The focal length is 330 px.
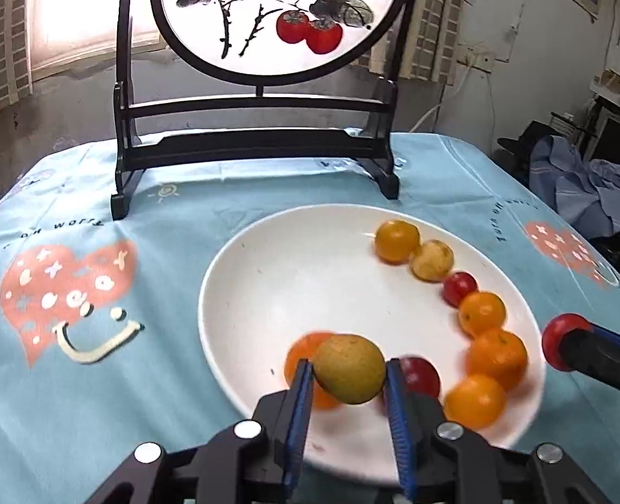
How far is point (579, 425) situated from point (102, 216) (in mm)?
512

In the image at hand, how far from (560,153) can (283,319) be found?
1171 mm

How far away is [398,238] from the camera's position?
0.951 feet

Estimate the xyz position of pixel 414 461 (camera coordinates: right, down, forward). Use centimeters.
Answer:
(2.5, 5.1, 6.7)

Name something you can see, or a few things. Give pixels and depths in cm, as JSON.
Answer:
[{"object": "yellow-brown fruit", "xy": [348, 368], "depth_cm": 10.6}, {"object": "cloth", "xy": [75, 416], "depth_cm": 15.7}, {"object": "plate", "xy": [238, 285], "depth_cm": 24.6}]

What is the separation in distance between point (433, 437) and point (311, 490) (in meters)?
0.12

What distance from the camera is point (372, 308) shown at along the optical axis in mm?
258

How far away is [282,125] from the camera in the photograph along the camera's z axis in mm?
1024

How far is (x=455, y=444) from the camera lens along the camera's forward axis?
6.6cm

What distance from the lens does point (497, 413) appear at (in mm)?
159

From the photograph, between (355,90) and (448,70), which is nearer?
(448,70)

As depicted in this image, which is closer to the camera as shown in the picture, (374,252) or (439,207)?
(374,252)

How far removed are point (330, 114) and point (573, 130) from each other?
1.03m

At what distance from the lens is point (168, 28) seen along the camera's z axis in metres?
0.31

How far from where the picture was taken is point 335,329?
23.7cm

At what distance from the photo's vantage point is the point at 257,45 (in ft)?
1.12

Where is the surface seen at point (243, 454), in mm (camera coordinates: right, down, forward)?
(-18, 49, 70)

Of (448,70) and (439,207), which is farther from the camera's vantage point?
(448,70)
